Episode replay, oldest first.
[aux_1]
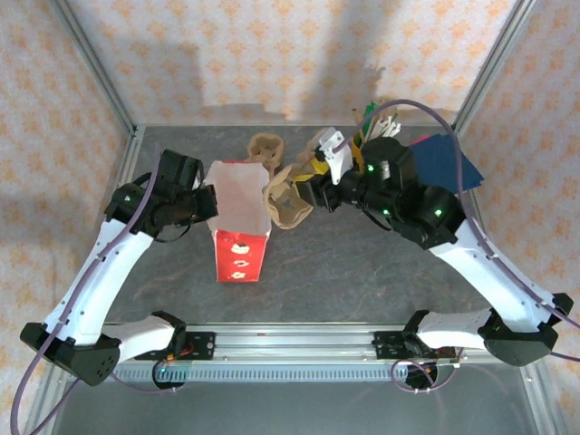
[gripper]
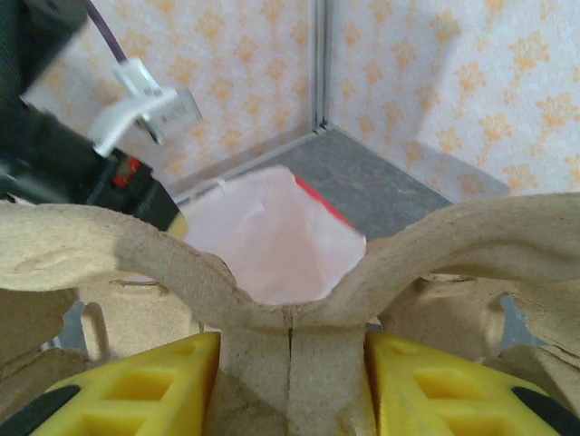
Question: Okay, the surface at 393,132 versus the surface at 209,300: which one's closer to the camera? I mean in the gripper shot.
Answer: the surface at 209,300

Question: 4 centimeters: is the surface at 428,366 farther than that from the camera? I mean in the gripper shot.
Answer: yes

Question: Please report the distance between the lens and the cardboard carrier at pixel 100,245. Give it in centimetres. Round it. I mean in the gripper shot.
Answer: around 6 centimeters

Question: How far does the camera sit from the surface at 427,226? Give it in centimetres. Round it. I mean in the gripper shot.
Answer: around 6 centimeters

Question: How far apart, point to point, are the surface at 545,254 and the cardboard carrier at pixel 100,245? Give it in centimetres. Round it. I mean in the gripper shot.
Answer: around 8 centimeters

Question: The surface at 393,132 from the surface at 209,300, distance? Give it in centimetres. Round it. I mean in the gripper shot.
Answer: around 79 centimeters

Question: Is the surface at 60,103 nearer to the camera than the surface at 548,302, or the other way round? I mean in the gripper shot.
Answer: the surface at 548,302

